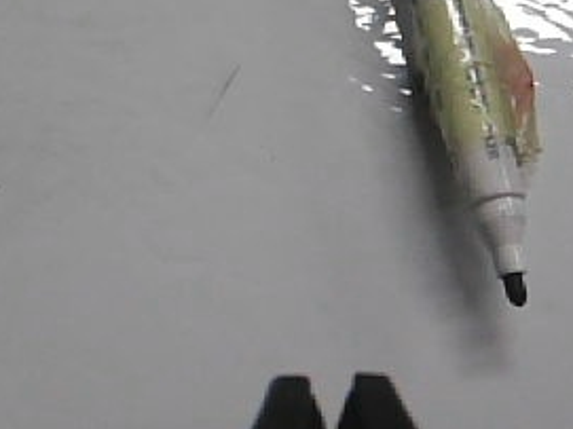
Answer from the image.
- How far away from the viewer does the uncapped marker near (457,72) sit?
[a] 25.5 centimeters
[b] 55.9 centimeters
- [a] 25.5 centimeters
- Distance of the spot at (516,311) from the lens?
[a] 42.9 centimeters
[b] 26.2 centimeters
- [b] 26.2 centimeters
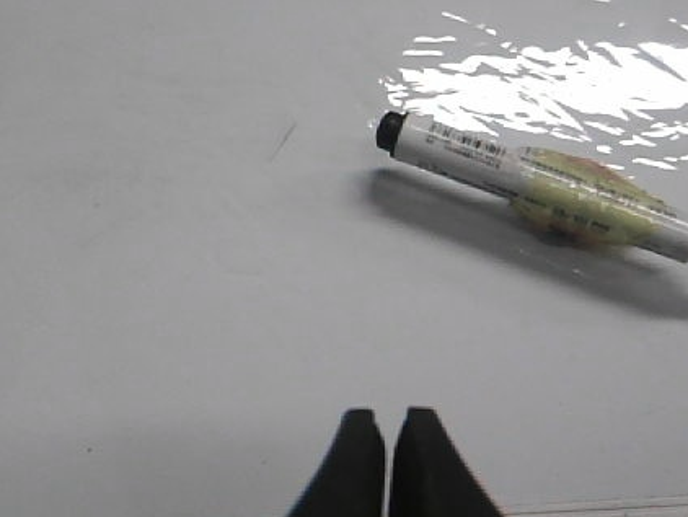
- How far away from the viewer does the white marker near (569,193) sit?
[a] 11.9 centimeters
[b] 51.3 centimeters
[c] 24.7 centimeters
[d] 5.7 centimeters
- [c] 24.7 centimeters
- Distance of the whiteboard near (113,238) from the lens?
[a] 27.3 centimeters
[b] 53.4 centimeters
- [a] 27.3 centimeters
